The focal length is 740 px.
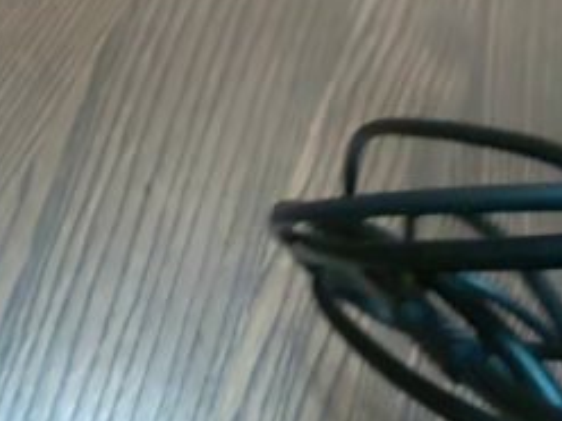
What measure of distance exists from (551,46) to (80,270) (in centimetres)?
30.1

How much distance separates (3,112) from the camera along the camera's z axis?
355 mm

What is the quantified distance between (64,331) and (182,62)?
164mm

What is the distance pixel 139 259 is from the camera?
12.67 inches

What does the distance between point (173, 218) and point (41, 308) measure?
2.83 inches

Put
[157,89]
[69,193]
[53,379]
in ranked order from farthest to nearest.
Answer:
[157,89], [69,193], [53,379]

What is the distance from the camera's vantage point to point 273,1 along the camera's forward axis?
0.429 metres

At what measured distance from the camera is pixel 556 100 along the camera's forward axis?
1.368 feet

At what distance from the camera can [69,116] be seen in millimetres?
359

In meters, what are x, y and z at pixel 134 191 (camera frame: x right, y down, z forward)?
(-0.069, -0.009, 0.341)

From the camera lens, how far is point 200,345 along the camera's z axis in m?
0.304

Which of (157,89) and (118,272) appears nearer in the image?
(118,272)

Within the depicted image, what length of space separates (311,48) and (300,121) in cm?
5.4

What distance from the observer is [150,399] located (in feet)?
0.946

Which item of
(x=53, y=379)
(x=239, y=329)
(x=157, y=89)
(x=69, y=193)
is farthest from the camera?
(x=157, y=89)

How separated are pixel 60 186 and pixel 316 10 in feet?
0.614

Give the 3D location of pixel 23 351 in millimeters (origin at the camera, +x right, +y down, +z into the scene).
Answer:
(-104, 57, 290)

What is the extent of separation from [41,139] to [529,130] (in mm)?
252

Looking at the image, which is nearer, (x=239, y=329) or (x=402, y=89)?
(x=239, y=329)

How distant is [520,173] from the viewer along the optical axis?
1.256ft

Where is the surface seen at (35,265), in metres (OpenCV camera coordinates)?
(-0.107, 0.024, 0.312)

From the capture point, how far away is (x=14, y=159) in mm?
341

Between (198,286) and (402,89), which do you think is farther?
(402,89)
